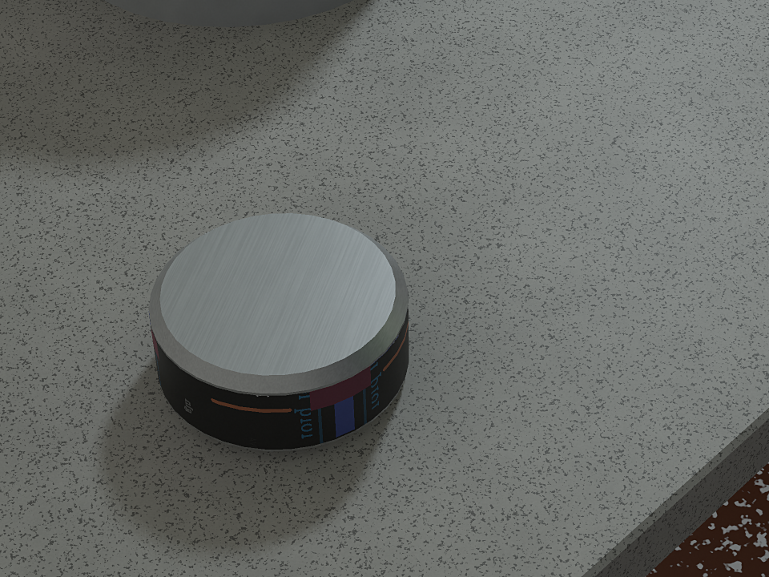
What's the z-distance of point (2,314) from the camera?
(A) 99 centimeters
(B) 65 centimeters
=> B
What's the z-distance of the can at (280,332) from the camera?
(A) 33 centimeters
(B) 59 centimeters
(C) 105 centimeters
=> B
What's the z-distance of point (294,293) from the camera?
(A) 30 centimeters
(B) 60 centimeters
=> B
